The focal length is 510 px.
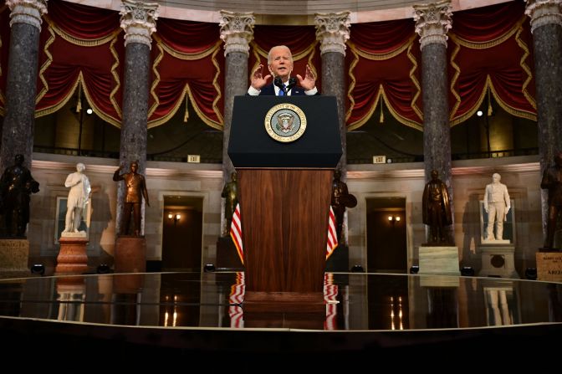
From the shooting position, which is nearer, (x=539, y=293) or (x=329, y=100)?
(x=329, y=100)

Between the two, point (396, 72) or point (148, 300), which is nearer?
point (148, 300)

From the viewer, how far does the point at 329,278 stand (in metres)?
8.01

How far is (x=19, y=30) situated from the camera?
13.0 metres

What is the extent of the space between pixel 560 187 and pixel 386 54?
23.8 ft

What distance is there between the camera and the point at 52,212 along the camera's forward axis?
46.7 feet

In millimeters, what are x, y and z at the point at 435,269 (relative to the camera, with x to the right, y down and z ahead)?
(3488, 1872, 11547)

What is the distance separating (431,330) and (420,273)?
912cm

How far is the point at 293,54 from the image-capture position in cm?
1608

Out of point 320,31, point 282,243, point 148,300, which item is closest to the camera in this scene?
point 282,243

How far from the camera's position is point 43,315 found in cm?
313

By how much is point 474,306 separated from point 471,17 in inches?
518

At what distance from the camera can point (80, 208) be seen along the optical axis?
12.4m

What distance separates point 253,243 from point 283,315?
531 mm

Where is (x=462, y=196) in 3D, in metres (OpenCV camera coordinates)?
(5.31, 0.27, 14.98)

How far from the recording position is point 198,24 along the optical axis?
15.7m

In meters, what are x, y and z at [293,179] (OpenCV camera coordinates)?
(0.08, -0.05, 3.45)

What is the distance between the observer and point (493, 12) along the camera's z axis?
1467 centimetres

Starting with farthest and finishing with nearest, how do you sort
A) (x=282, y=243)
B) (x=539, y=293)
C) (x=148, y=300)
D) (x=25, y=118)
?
(x=25, y=118) > (x=539, y=293) > (x=148, y=300) > (x=282, y=243)

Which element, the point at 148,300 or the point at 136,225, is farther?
the point at 136,225

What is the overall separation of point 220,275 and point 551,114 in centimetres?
930

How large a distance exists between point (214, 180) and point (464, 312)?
12698 millimetres

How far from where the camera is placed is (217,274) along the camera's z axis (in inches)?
383
